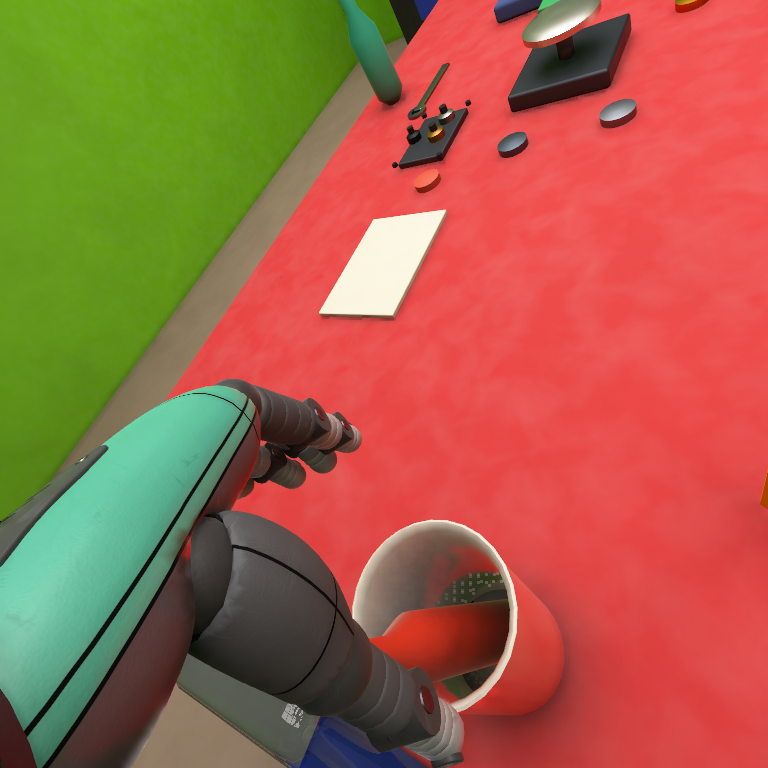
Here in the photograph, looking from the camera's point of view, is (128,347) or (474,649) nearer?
(474,649)

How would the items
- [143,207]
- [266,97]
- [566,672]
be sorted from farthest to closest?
[266,97], [143,207], [566,672]

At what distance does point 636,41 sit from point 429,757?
0.916 meters

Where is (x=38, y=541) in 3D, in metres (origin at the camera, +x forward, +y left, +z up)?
(0.074, 0.055, -0.025)

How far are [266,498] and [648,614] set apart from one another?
394 mm

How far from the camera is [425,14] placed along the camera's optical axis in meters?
2.590

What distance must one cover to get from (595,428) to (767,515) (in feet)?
0.419

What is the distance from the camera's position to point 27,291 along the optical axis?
226.1 centimetres

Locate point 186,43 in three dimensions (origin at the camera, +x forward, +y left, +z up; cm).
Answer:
(272.3, 115.9, 199.8)

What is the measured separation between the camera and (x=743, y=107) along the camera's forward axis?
20.64 inches

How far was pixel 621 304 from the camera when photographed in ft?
1.508

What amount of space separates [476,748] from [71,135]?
2.994 meters

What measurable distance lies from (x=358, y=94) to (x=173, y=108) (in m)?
1.349

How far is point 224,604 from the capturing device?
8.7 centimetres

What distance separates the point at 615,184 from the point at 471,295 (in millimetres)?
214

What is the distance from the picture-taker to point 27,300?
2.265m

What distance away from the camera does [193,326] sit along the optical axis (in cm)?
261.2

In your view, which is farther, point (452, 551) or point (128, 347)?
point (128, 347)

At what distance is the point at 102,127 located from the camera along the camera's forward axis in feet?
7.984

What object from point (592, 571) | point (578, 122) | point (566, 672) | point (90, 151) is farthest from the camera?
point (90, 151)

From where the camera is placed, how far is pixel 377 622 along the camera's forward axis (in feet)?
0.898

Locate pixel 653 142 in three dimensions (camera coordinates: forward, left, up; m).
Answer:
(0.563, -0.327, 0.293)

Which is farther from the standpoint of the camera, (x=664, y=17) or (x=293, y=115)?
(x=293, y=115)
